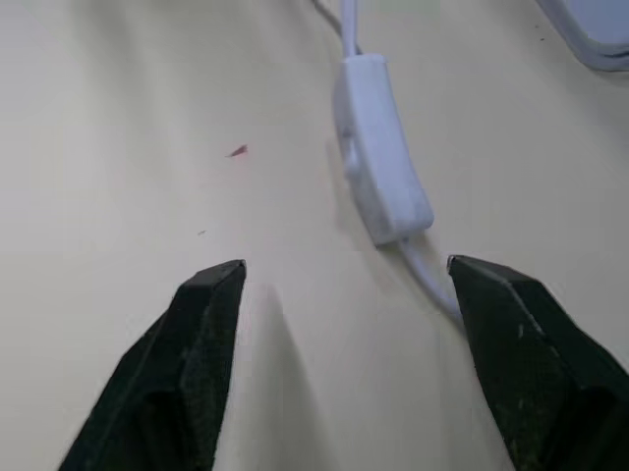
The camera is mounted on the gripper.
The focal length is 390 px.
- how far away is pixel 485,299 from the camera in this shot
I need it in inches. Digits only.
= 3.3
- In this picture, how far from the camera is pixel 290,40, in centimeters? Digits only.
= 18.2
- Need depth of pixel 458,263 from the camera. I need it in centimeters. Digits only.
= 9.8
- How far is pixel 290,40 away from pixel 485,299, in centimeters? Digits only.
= 15.2
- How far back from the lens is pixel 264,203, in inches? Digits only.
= 5.7
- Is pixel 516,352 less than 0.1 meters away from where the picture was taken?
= yes
